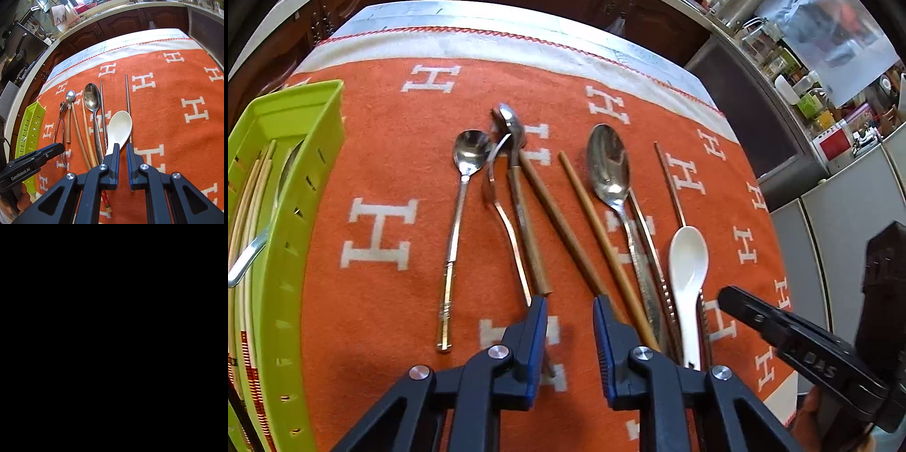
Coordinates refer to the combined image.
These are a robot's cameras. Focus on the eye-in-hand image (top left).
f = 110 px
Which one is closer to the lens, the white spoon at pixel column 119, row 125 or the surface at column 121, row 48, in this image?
white spoon at pixel column 119, row 125
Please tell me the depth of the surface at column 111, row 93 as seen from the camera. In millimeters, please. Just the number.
216
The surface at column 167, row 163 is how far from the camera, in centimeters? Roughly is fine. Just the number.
12
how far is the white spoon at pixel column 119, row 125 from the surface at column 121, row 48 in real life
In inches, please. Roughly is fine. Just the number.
10
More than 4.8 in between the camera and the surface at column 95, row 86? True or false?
True.
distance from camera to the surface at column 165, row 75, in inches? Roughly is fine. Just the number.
7
